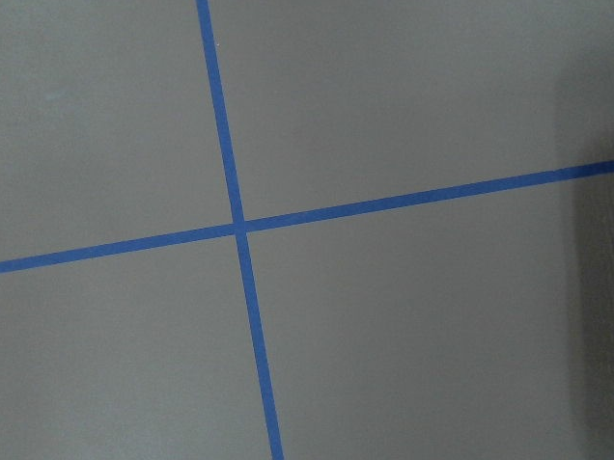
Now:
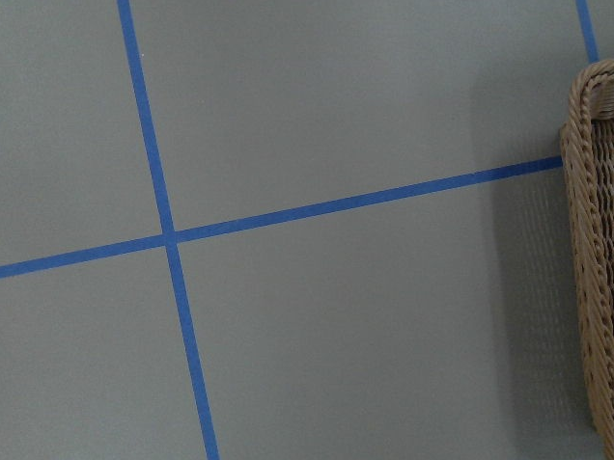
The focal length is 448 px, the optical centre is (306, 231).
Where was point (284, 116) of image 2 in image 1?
[357, 107]
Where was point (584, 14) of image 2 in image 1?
out of view
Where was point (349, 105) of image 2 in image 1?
[425, 97]
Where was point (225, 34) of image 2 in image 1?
[300, 23]
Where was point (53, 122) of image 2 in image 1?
[132, 111]
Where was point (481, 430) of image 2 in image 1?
[549, 437]
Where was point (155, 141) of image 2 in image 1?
[229, 131]
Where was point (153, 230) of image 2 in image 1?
[224, 218]
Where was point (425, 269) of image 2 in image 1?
[498, 269]
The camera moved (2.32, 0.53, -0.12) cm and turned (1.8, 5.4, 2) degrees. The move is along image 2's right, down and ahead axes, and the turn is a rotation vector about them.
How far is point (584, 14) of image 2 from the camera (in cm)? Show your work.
In image 1: out of view, so can't triangulate
Depth ≈ 39.8 cm
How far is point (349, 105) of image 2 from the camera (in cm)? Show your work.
In image 1: (425, 97)
Lens distortion: small
Without the rotation = (425, 97) rotated by (-1.8, -5.4, -2) degrees = (376, 111)
Parallax in x = 376 − 349 = 27 px
Pixels from centre = 376 − 306 = 70 px
Depth = (focal length × move right − pixels from centre × move ahead) ÷ parallax = (448 × 2.32 − 70 × (-0.12)) ÷ 27 = (1039.36 − (-8.4)) ÷ 27 = 1047.76 ÷ 27 = 38.8 cm
